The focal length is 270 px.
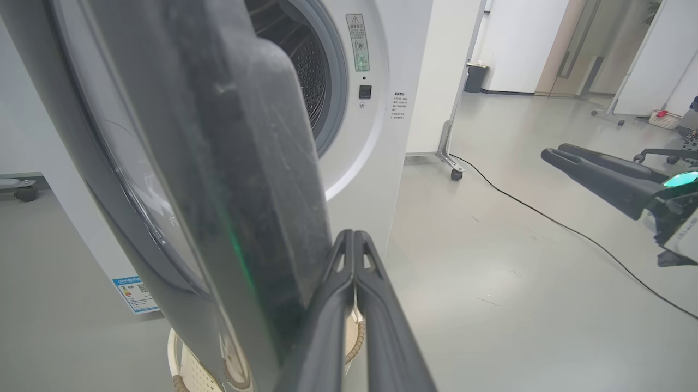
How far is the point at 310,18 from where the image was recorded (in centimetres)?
35.5

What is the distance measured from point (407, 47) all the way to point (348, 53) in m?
0.09

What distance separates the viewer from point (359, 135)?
474 millimetres

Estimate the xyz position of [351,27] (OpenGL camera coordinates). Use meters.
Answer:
(0.003, 0.257, -0.373)

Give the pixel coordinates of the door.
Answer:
[240,163]

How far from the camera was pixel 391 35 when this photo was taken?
38.4 cm

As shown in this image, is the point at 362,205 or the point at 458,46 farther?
the point at 458,46

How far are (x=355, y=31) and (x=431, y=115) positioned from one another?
878mm

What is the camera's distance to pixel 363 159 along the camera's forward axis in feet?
1.62

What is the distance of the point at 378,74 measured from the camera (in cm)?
41.7

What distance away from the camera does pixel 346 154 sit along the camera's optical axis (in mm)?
490

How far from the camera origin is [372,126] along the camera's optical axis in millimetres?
468

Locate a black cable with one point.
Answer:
(539, 212)

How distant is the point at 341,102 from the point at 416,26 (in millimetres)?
153

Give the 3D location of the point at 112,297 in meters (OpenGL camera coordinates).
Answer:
(-0.472, -0.180, -0.509)

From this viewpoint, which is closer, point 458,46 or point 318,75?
point 318,75

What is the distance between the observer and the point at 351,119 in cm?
45.3

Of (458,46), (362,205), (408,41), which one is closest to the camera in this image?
(408,41)

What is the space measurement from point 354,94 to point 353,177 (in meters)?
0.15
